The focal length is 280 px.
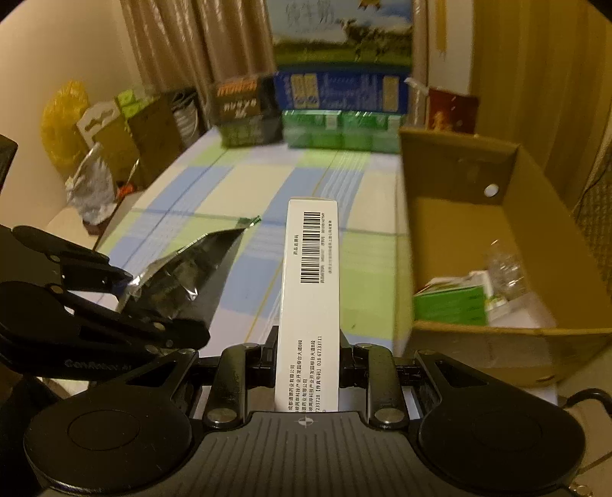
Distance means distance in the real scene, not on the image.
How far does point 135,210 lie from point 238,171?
24.9 cm

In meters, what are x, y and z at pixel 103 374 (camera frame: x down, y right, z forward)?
(0.047, -0.086, 0.094)

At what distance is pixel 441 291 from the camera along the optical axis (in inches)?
7.29

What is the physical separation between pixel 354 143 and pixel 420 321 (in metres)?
0.489

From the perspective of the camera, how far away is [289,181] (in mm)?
533

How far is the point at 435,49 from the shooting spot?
82.9cm

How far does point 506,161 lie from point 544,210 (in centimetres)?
12.2

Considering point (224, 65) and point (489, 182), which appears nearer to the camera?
point (489, 182)

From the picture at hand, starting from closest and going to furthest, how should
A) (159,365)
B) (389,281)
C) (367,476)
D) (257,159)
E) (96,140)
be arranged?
(367,476)
(159,365)
(389,281)
(257,159)
(96,140)

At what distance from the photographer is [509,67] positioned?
43.8cm

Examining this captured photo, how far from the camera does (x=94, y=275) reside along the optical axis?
0.520ft

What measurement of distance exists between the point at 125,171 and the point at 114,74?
0.812 metres

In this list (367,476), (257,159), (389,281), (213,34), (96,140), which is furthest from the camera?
(213,34)

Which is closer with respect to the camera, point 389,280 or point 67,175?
point 389,280

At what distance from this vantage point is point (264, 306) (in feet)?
1.168

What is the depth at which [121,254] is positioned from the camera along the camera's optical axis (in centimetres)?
46.2

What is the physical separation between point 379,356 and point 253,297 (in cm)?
29.6

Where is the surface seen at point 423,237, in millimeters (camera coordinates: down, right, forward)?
(-40, 175, 393)

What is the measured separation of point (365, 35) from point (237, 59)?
1.149 meters

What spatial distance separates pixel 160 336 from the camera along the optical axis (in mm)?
137

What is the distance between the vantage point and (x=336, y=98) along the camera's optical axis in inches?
19.61

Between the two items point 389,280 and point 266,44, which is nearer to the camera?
point 389,280

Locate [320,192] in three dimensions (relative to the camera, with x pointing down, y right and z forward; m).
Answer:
(-0.127, 0.030, 0.496)
